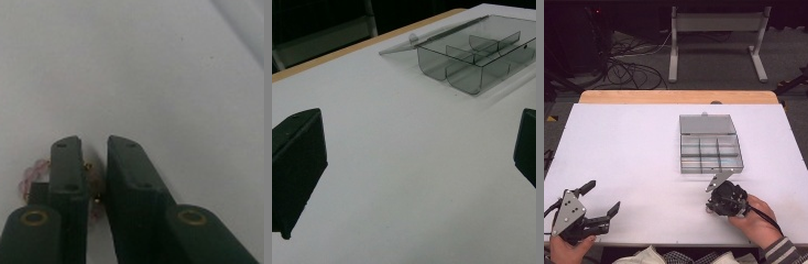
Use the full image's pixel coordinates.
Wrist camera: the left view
camera-to-point at (112,213) distance: 8.3 cm
the point at (169,33) vs the point at (78,207) nearer: the point at (78,207)
the point at (3,26) depth (from camera): 11.7 cm
depth at the point at (78,51): 12.1 cm
range to the point at (149,59): 12.6 cm
